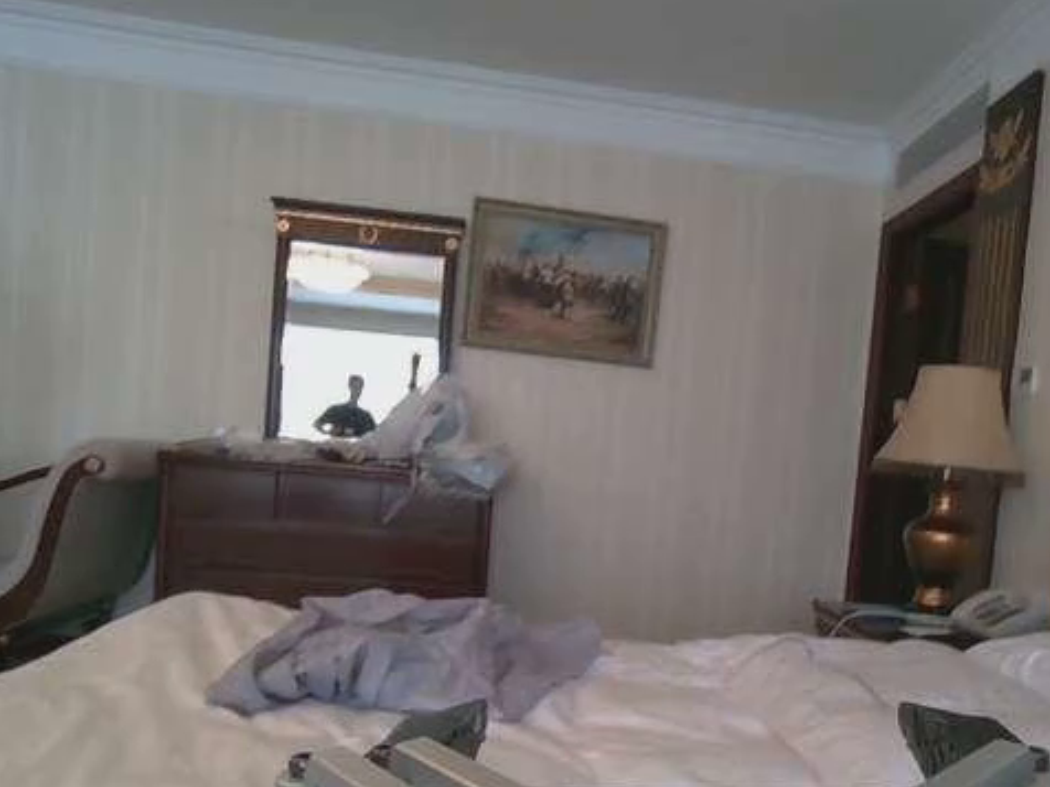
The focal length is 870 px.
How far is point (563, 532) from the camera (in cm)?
366.5
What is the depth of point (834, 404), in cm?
379.3
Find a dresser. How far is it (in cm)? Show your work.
Location: (281, 534)
Edge pixels: (159, 521), (487, 543)
Size in the image = sqrt((487 - 159)^2 + (543 - 521)^2) = 329 px
Real size ≈ 112.4 cm
Distance = focal length * real size / size in the image = 870 * 112.4 / 329 = 297.2 cm
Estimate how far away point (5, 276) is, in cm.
327.8
